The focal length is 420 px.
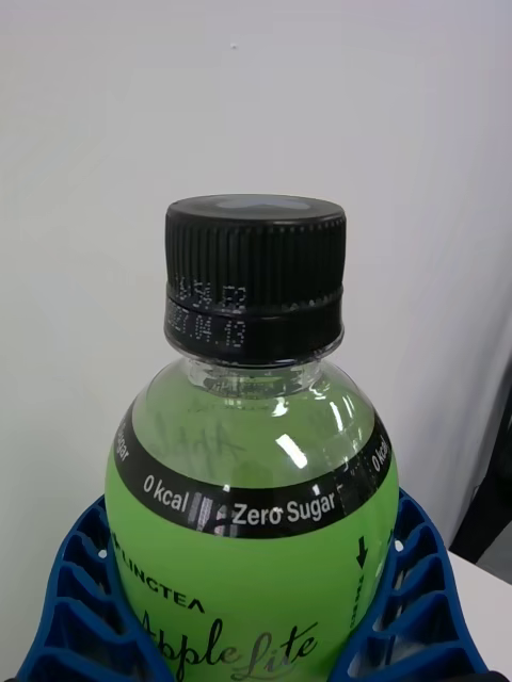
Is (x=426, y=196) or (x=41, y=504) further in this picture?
(x=426, y=196)

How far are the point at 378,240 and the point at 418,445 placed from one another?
37.9 cm

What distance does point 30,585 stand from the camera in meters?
0.202

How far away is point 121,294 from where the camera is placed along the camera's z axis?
0.194 meters

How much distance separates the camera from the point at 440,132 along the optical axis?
0.368m

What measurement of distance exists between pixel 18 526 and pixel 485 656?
522mm

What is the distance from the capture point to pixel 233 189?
0.721 feet

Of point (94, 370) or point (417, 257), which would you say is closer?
point (94, 370)

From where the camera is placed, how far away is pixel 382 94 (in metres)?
0.291

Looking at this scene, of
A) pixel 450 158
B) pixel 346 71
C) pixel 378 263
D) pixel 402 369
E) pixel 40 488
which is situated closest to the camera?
pixel 40 488

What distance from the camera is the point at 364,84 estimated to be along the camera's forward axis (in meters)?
0.274

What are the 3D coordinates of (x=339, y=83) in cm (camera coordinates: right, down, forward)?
(5.3, -16.1, 25.7)

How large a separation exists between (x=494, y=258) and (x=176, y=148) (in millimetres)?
546

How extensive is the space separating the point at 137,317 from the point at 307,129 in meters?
0.152

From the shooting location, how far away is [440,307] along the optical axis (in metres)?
0.497

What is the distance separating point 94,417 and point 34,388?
33mm

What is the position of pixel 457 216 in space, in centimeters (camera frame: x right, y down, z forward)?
(21.8, -13.6, 44.9)

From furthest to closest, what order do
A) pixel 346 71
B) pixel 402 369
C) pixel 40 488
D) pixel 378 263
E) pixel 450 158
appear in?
pixel 402 369 > pixel 450 158 > pixel 378 263 > pixel 346 71 > pixel 40 488

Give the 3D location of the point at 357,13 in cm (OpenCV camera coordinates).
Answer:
(6.3, -20.0, 25.1)

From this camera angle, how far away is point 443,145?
379 mm

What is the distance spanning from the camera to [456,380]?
2.100 ft

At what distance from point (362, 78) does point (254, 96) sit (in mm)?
101
